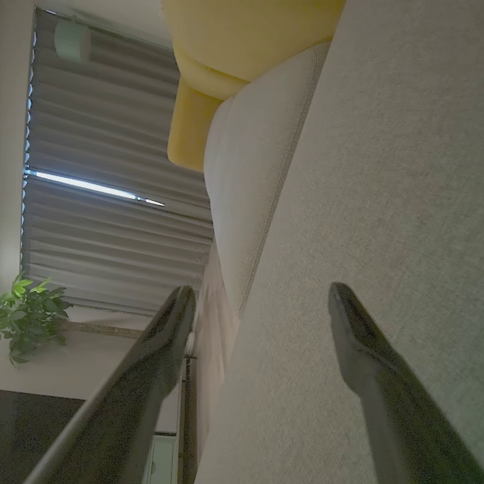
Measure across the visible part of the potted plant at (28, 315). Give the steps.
Real size ≈ 66.5 cm
Opposite edges: (13, 282), (41, 344)
Size in the image = √((41 − 13)² + (344 − 282)²) = 68 px
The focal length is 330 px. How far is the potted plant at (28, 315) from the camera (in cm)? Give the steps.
Distance from the camera = focal length × real size / size in the image = 330 × 66.5 / 68 = 322.7 cm
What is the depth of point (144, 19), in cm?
219.3
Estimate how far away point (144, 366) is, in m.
0.07
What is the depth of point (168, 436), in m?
2.40
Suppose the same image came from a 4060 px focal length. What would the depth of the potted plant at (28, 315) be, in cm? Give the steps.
Distance from the camera = focal length × real size / size in the image = 4060 × 66.5 / 68 = 3970.4 cm
